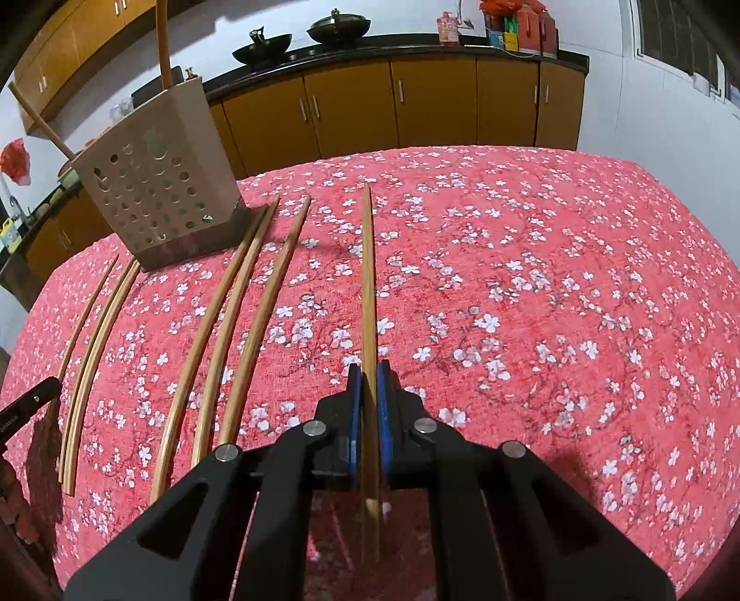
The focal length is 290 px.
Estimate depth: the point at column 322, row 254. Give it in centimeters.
It's about 20 cm away.
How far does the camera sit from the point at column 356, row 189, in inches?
Approximately 10 in.
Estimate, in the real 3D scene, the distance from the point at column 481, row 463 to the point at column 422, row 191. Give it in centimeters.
Approximately 23 cm.
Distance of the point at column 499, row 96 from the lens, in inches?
Estimated at 41 in.
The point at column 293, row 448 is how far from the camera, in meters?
I'd estimate 0.07 m.
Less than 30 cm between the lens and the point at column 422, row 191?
yes
